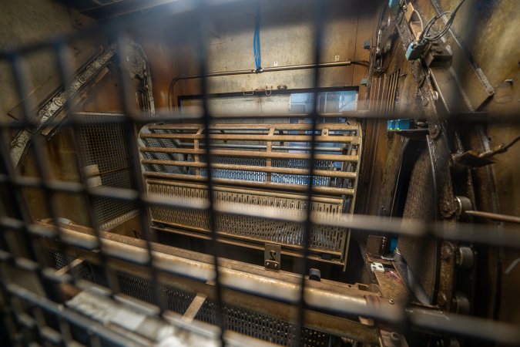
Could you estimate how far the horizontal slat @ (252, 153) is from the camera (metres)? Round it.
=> 1.5 m
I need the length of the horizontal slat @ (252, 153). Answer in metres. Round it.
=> 1.5 m
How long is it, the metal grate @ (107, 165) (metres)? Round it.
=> 1.0 m
